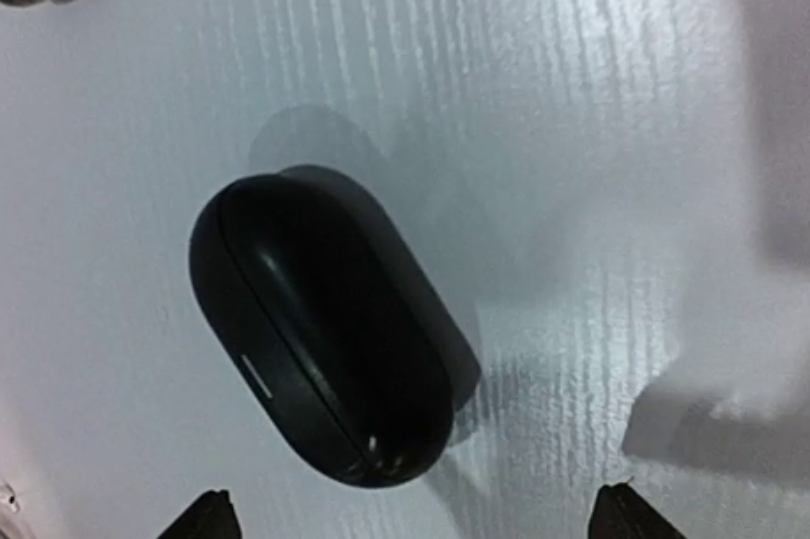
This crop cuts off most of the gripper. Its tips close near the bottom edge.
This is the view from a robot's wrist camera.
gripper lateral delta to the black charging case at x=328, y=318: 15 mm to the left
TCP to the black charging case at x=328, y=318 along tool axis: 21 mm
